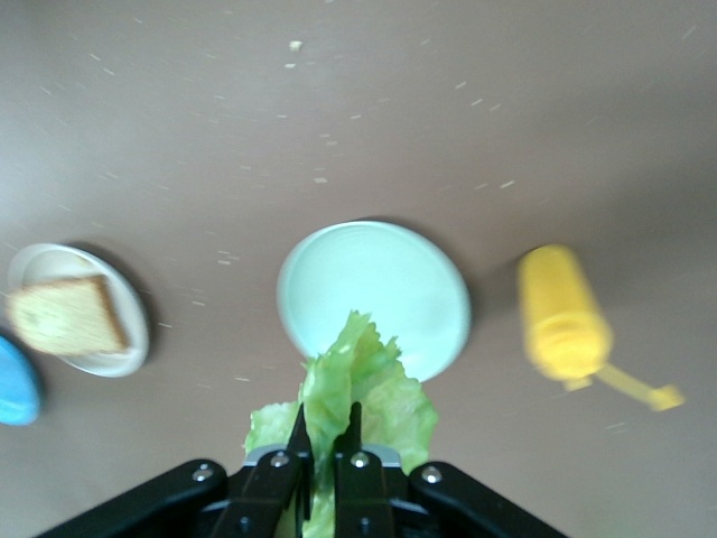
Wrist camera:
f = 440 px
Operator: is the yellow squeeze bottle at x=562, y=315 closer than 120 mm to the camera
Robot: No.
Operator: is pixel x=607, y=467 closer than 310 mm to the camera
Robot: No.
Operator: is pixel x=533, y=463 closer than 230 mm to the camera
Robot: No.
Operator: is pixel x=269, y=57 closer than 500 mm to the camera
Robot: Yes.
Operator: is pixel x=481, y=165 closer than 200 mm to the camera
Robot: No.
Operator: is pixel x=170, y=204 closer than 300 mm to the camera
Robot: No.
